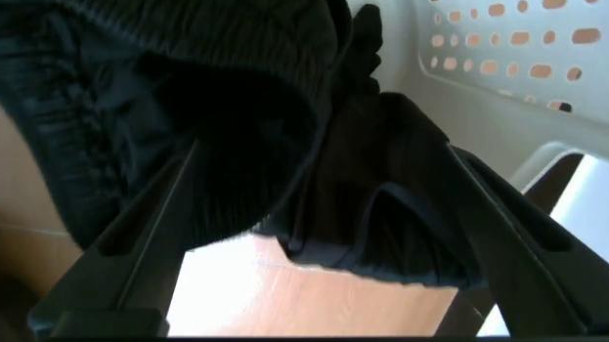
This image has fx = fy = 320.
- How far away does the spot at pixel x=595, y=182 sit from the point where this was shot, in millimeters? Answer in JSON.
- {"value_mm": 610}
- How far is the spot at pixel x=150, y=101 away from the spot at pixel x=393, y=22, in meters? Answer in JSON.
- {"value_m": 0.444}
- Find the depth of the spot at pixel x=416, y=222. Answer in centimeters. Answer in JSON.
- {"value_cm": 29.4}
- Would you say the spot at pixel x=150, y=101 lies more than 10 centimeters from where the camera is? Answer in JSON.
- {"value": true}
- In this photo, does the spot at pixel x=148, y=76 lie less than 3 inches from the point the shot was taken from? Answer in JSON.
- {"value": false}
